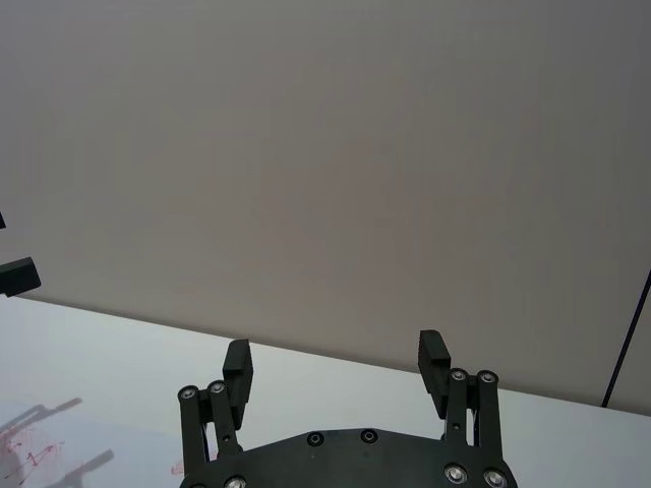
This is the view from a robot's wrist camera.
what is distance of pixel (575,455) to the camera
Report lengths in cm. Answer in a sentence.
Pixel (575,455) appears at a camera distance of 34.5 cm.
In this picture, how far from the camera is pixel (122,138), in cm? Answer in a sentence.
The estimated depth of pixel (122,138) from the camera is 44.9 cm.
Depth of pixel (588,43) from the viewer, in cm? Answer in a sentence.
Pixel (588,43) is at a depth of 30.9 cm.
